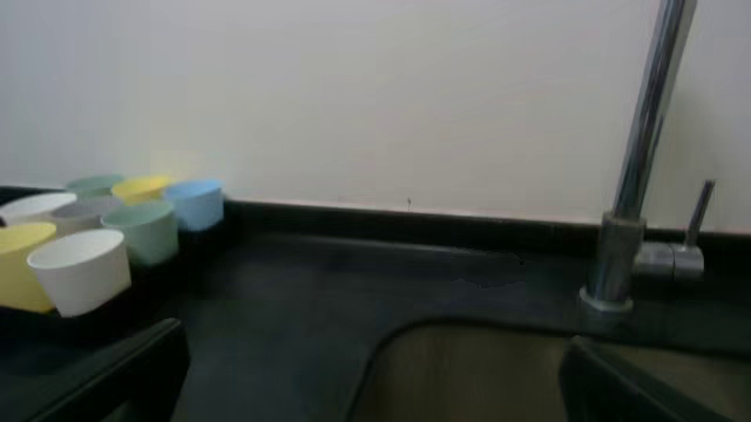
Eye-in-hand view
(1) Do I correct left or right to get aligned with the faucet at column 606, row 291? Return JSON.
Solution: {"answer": "right"}
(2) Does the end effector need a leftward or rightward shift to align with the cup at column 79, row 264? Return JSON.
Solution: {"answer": "left"}
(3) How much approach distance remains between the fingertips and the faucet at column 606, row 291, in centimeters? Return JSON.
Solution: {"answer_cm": 23.4}
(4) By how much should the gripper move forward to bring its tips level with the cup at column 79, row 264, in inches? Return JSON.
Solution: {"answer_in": 7.9}
